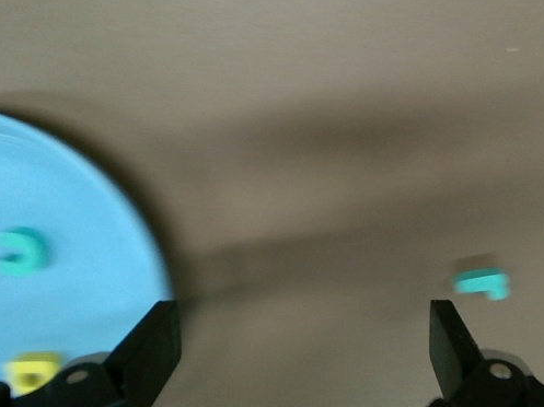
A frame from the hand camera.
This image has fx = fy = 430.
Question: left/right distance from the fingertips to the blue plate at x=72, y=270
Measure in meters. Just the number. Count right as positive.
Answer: -0.126

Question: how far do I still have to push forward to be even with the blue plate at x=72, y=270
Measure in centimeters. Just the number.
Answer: 5.6

